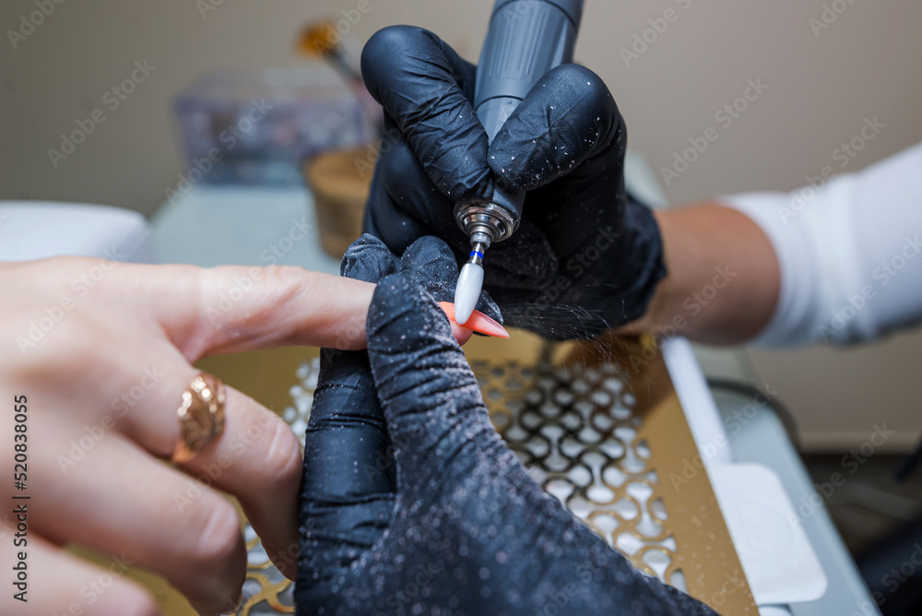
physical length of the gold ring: 0.019 m
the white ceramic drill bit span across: 0.006 m
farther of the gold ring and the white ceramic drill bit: The white ceramic drill bit
